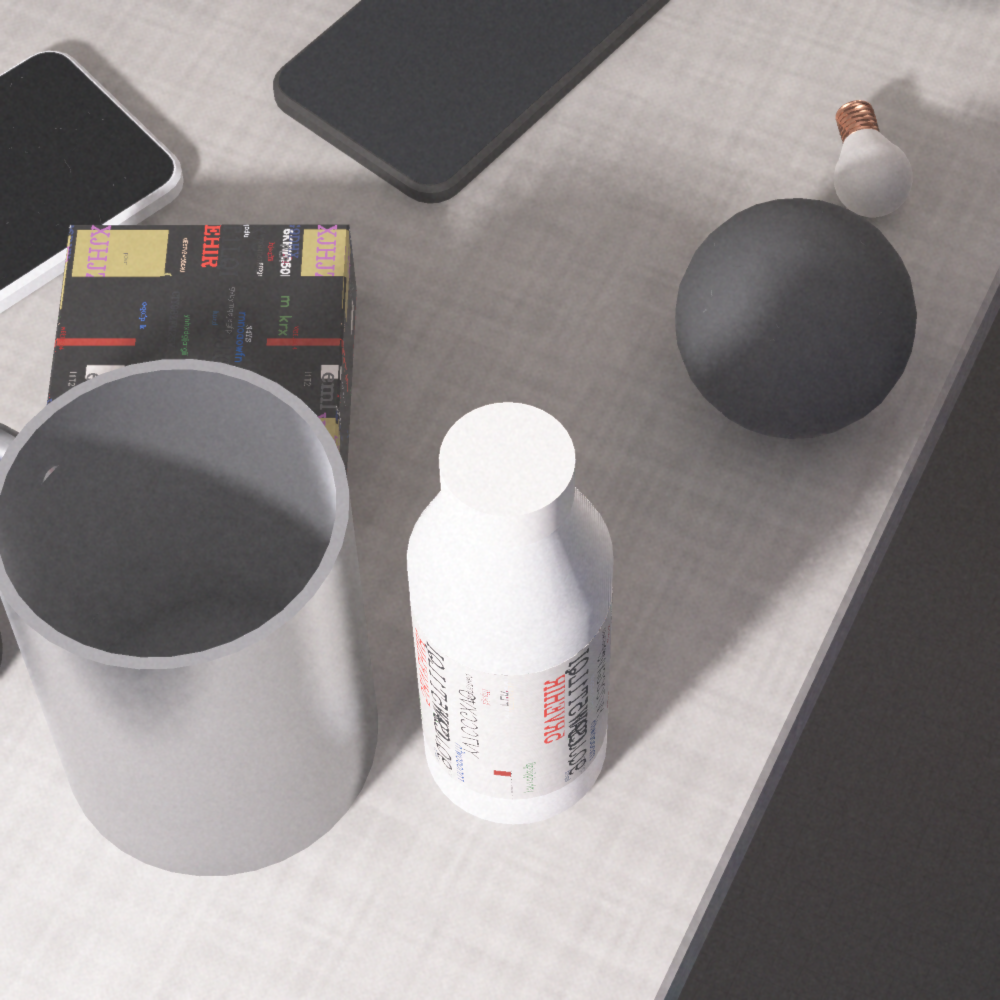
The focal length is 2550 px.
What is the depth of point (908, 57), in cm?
80.3
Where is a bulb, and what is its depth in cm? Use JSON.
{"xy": [869, 164], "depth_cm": 75.1}
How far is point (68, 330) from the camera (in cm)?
71.1
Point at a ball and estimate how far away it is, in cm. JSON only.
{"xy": [795, 318], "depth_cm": 67.5}
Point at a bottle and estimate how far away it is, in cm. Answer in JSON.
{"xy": [512, 619], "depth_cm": 57.9}
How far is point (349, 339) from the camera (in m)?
0.730
